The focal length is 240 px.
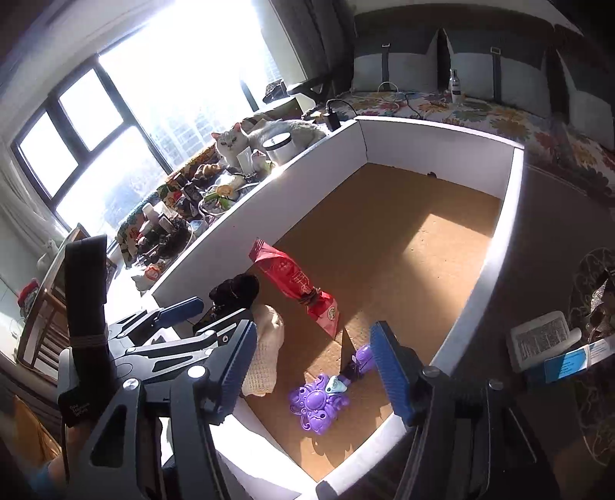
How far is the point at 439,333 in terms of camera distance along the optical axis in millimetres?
212

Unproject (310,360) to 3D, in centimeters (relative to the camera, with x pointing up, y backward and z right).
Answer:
(-10.5, -24.5, -0.1)

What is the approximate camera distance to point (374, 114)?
823 mm

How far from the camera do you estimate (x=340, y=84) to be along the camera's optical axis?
48.19 inches

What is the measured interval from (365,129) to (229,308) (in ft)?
1.26

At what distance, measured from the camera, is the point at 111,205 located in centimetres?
211.2

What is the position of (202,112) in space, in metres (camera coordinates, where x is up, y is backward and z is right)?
(1.909, -2.293, -1.365)

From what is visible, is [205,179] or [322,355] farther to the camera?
[205,179]

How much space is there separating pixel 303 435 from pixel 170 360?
0.518ft

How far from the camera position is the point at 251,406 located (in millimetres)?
230

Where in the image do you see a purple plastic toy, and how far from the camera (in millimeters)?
[316, 404], 193 millimeters

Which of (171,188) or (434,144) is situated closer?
(434,144)

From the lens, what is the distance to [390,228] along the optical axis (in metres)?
0.32

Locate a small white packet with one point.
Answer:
(542, 336)

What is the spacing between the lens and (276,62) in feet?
4.16

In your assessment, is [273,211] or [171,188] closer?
[273,211]

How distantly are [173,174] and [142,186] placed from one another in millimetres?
2046

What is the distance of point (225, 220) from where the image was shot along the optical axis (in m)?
0.30

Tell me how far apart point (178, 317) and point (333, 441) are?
7.74 inches
